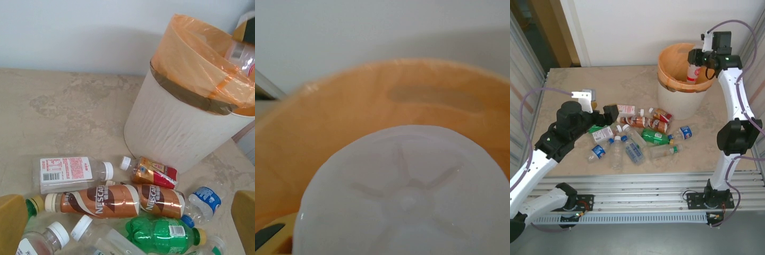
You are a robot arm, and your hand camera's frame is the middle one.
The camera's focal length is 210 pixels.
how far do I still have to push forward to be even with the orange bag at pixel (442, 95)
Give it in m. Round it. 0.11 m
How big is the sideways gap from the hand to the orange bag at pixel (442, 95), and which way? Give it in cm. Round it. right by 3 cm
